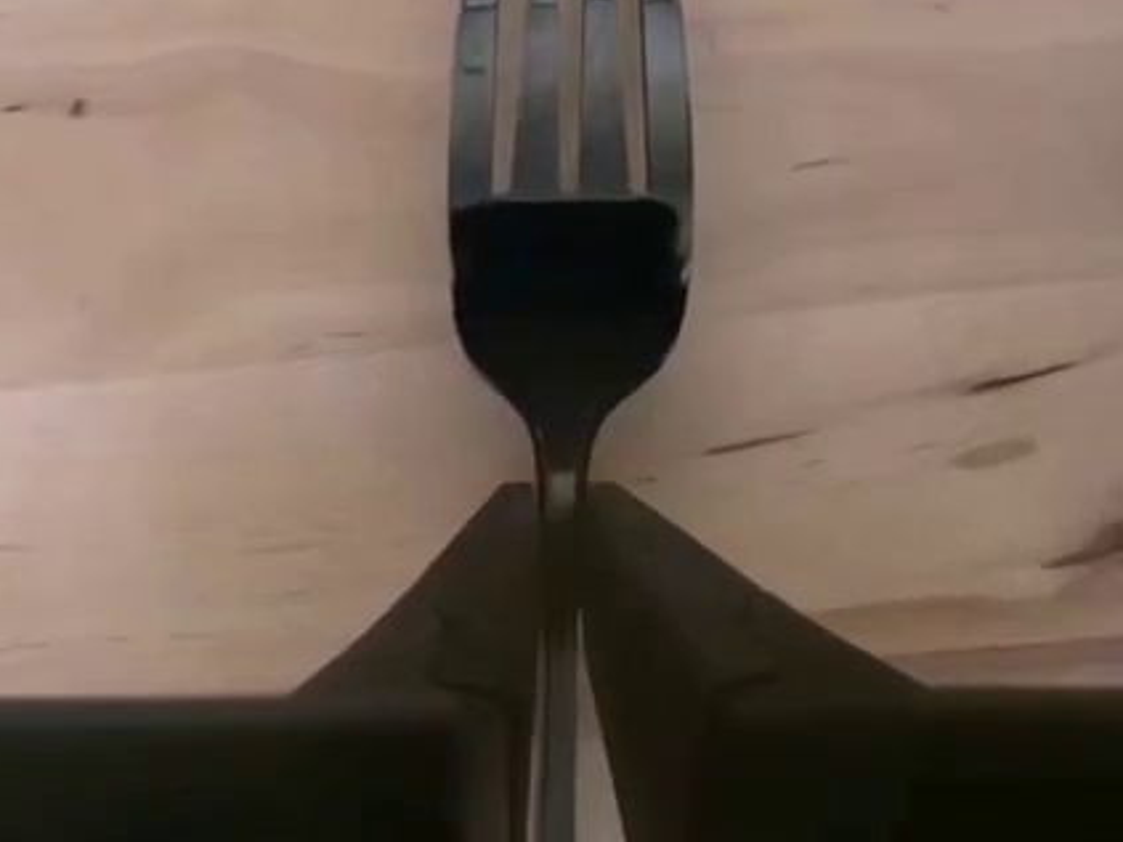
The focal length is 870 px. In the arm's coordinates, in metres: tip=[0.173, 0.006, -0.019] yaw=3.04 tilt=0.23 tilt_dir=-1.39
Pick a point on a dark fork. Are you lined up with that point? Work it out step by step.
Dark fork: pixel (561, 285)
Spot straight below the gripper: (567, 517)
Offset right in the picture ≈ -0.002 m
Offset up in the picture ≈ 0.029 m
Picture right, in the arm's axes = (cos(yaw), sin(yaw)) = (cos(3.04), sin(3.04)) = (-0.995, 0.101)
Picture up, in the arm's axes = (-sin(yaw), cos(yaw)) = (-0.101, -0.995)
Move = offset right × picture right + offset up × picture up = -0.002 × (-0.995, 0.101) + 0.029 × (-0.101, -0.995) = (-0.001, -0.029) m
Target = tip + move = (0.173, 0.006) + (-0.001, -0.029) = (0.172, -0.023) m
Distance to move = √((-0.001)² + (-0.029)²) = 0.029 m
Lined up (within 0.02 m)? 0.029 ≥ 0.02, so no
